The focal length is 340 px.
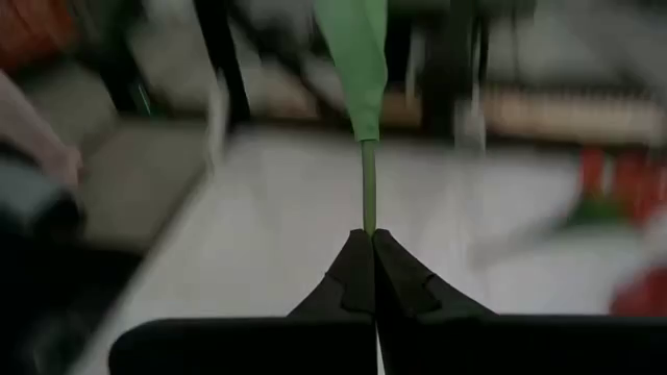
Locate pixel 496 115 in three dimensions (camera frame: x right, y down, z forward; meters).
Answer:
(0.283, -0.133, 0.597)

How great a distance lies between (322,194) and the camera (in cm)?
50.2

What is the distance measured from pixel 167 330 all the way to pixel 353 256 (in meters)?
0.05

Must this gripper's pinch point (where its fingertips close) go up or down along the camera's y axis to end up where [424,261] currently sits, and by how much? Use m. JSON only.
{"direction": "down", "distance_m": 0.071}

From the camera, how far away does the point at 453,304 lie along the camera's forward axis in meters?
0.06

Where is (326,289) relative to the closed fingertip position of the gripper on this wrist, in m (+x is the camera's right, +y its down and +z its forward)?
(-0.013, 0.001, -0.042)

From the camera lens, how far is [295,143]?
1.947 feet

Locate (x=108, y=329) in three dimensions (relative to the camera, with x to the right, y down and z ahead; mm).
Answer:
(-255, 156, 370)

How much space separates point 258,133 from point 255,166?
0.298 feet

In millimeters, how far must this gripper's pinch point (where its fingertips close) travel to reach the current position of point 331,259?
321

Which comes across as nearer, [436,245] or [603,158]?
[436,245]

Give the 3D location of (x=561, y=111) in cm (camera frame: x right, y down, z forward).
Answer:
(40.2, -14.0, 60.0)

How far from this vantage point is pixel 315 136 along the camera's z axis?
0.60 meters

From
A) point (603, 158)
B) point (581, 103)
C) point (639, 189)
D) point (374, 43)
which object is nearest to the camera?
point (374, 43)

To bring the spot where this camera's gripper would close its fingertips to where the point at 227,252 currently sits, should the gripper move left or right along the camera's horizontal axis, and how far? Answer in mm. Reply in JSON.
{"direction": "left", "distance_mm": 154}

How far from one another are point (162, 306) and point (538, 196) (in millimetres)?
516

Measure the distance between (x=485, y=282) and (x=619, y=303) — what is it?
0.442 feet

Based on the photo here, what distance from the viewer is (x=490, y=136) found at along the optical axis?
564 millimetres

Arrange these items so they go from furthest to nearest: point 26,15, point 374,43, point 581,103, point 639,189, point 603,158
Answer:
1. point 26,15
2. point 581,103
3. point 603,158
4. point 639,189
5. point 374,43

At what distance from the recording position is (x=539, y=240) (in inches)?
16.84

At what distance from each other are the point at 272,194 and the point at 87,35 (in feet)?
1.50

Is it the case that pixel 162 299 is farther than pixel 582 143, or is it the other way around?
pixel 582 143

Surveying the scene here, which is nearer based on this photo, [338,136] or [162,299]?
[162,299]

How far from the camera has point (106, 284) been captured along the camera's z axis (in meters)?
0.39

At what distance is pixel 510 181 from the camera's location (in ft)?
1.65

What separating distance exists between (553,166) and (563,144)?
0.176ft

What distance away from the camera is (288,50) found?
1.812 ft
